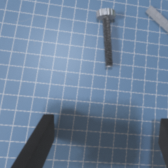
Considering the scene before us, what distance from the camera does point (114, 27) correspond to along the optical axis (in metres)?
0.157

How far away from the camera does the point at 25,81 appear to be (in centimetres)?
15.5

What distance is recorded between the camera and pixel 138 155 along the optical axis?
6.14 inches

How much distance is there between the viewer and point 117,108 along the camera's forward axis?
0.156 meters

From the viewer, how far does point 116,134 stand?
156 mm

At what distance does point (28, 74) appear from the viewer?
0.507 ft

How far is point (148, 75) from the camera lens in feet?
0.516

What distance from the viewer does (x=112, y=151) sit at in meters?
0.155
